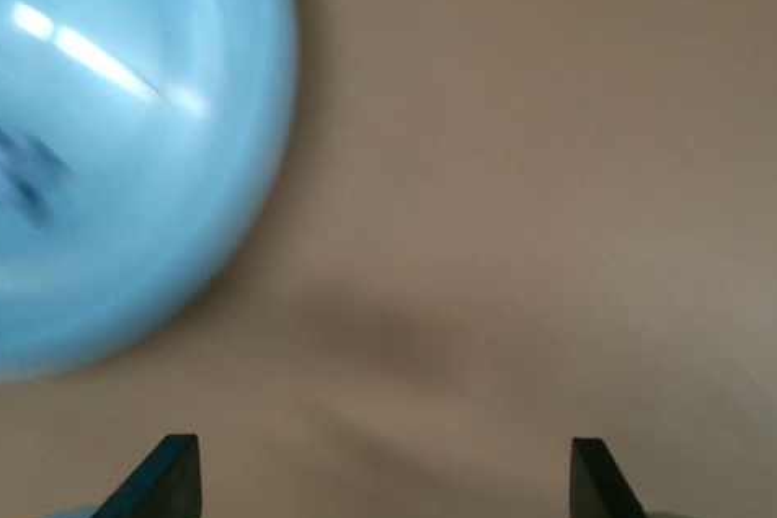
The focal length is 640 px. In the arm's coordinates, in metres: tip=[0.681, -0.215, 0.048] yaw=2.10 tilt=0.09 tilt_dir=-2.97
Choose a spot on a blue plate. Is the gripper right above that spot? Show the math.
Blue plate: pixel (98, 26)
Spot straight below the gripper: (390, 415)
Gap right in the picture ≈ -0.092 m
Gap up in the picture ≈ 0.132 m
Picture right, in the arm's axes = (cos(yaw), sin(yaw)) = (cos(2.10), sin(2.10)) = (-0.505, 0.863)
Picture up, in the arm's axes = (-sin(yaw), cos(yaw)) = (-0.863, -0.505)
Move = gap right · picture right + gap up · picture up = -0.092 · (-0.505, 0.863) + 0.132 · (-0.863, -0.505) = (-0.067, -0.146) m
Goal = tip + move = (0.681, -0.215) + (-0.067, -0.146) = (0.614, -0.361) m
Distance to move = √((-0.067)² + (-0.146)²) = 0.161 m
Lined up (within 0.02 m)? 0.161 ≥ 0.02, so no
